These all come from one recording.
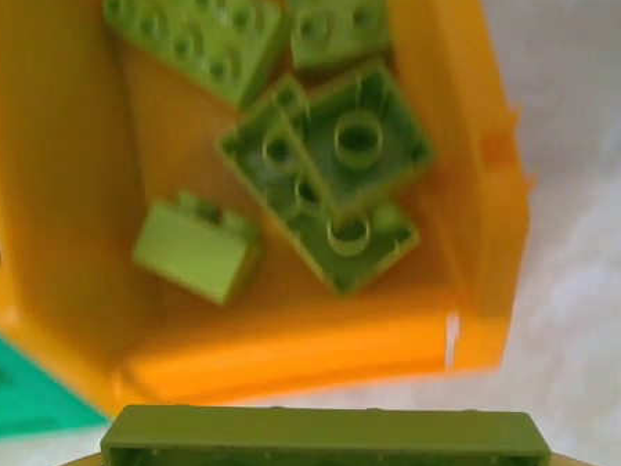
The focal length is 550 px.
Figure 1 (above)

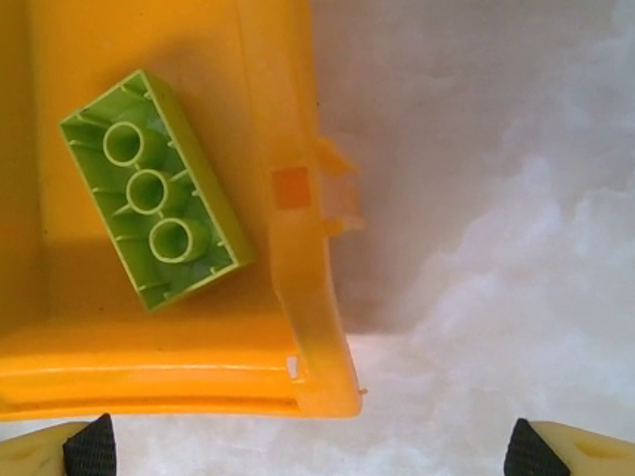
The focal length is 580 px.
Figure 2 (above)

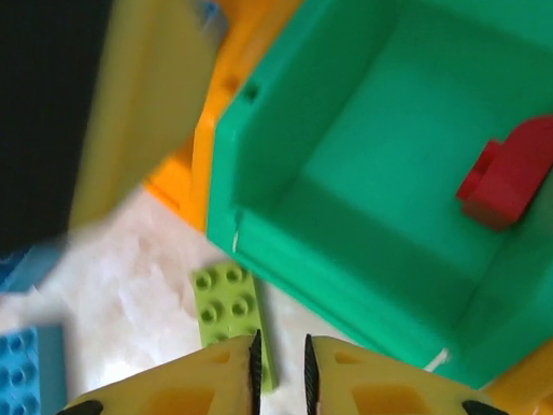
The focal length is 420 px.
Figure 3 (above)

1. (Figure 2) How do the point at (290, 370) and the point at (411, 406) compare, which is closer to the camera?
point at (290, 370)
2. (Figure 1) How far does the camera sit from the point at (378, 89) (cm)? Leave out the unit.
15.2
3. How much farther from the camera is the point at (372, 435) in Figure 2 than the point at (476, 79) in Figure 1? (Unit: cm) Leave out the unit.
6.8
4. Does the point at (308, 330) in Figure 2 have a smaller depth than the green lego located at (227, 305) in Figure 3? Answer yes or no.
Yes
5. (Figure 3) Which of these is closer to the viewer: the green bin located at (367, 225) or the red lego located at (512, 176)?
red lego
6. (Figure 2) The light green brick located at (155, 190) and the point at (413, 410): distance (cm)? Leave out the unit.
10.2
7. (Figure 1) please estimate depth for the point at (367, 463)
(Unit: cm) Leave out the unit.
8.2
